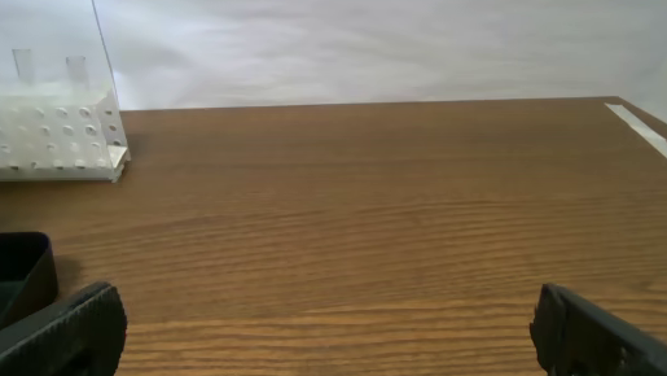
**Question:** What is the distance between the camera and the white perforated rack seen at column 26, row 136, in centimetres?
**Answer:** Close to 41.1 centimetres.

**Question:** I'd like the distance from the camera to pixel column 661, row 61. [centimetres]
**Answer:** 66.6 centimetres.

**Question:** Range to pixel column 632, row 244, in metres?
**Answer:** Looks like 0.387 metres.

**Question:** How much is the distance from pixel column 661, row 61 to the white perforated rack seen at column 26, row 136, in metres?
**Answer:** Close to 0.875 metres.

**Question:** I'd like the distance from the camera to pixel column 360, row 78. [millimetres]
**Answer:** I'd say 620 millimetres.

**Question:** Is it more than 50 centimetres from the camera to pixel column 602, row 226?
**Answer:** No

